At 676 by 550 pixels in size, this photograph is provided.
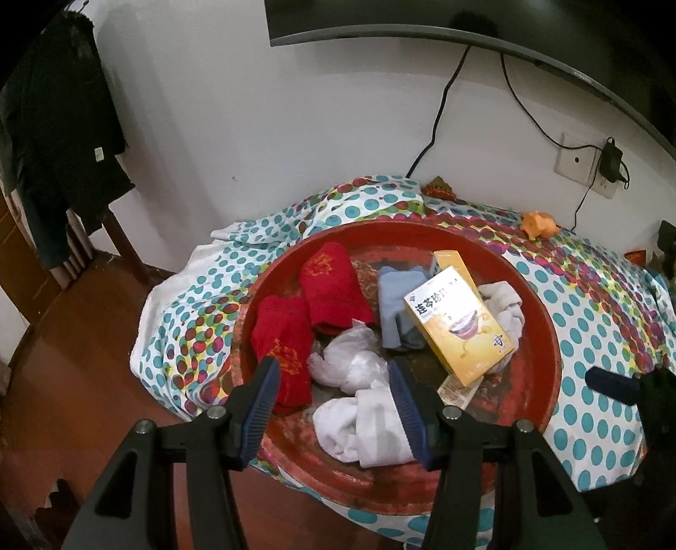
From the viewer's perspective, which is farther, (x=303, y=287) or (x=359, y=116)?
(x=359, y=116)

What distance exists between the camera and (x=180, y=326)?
1.335 ft

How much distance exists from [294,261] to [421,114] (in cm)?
34.7

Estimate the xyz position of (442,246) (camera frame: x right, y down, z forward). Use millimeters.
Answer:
(146, -61, 322)

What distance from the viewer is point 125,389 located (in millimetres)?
825

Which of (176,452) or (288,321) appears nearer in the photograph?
(176,452)

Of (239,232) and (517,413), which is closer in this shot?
(517,413)

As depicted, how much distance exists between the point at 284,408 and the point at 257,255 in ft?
1.49

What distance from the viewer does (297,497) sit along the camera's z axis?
585mm

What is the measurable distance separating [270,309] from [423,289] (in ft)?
0.43

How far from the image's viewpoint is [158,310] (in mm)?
469

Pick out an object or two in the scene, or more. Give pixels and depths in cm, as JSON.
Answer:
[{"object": "red tray", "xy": [545, 330], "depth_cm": 20.0}, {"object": "blue-grey sock", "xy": [397, 313], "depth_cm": 22.0}, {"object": "white sock", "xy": [363, 423], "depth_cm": 15.6}, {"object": "yellow box", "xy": [459, 326], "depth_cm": 17.4}]

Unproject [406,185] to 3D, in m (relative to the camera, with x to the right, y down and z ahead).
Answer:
(0.133, -0.193, 0.432)

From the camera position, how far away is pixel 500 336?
0.16m

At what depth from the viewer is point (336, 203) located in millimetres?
422

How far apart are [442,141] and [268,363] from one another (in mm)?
467

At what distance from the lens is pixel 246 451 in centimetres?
6.6

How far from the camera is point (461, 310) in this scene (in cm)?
17.8
